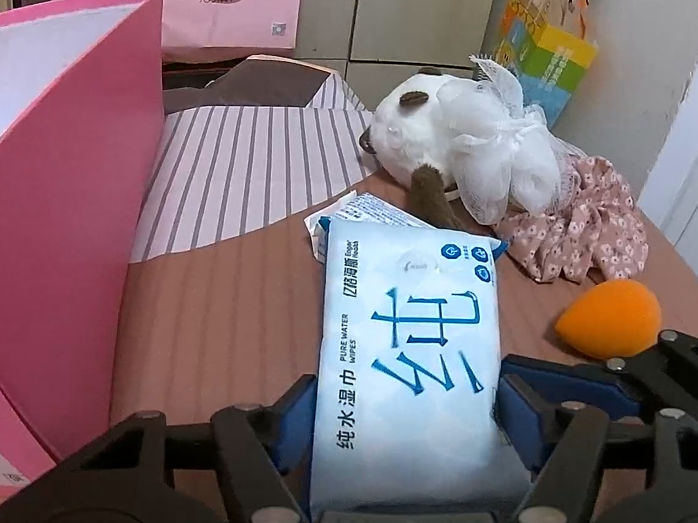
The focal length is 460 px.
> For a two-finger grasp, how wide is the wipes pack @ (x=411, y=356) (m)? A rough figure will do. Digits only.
0.06
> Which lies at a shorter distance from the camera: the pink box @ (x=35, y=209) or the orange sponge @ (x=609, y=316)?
pink box
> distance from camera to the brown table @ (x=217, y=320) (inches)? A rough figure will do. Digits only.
7
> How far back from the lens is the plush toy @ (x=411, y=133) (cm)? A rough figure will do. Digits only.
26
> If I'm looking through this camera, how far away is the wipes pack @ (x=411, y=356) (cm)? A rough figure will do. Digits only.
15
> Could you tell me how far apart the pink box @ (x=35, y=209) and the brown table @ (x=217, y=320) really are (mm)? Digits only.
104
